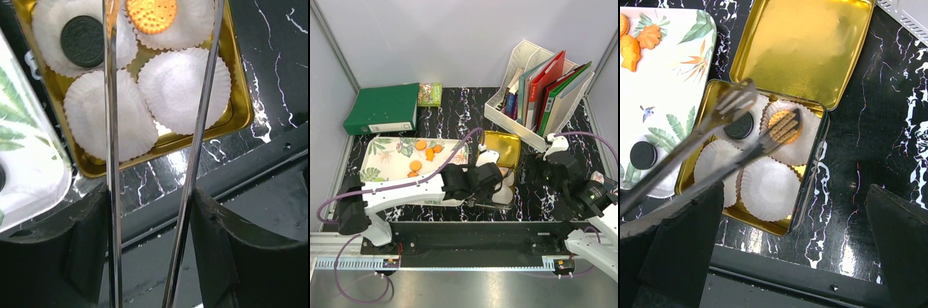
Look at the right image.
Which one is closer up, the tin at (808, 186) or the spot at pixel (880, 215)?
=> the spot at pixel (880, 215)
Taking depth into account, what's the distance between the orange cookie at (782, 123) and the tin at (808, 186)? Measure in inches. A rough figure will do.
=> 4 inches
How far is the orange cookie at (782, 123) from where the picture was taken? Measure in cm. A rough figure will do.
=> 34 centimetres
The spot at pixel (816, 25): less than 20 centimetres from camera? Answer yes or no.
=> no
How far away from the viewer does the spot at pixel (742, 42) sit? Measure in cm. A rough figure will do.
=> 39 centimetres
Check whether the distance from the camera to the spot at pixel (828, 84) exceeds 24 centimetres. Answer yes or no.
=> yes
